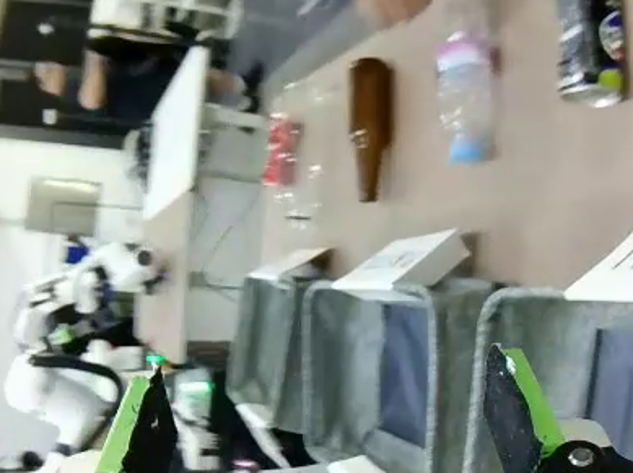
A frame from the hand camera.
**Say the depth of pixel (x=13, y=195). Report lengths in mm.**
Maybe 4089 millimetres.

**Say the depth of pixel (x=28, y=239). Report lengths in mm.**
Maybe 4124 millimetres.

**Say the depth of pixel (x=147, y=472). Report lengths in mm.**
Maybe 116 millimetres.

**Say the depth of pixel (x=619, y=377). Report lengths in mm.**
Maybe 375 millimetres.

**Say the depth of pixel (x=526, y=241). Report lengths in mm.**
Maybe 525 millimetres.

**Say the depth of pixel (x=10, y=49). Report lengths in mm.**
Maybe 3896 millimetres.

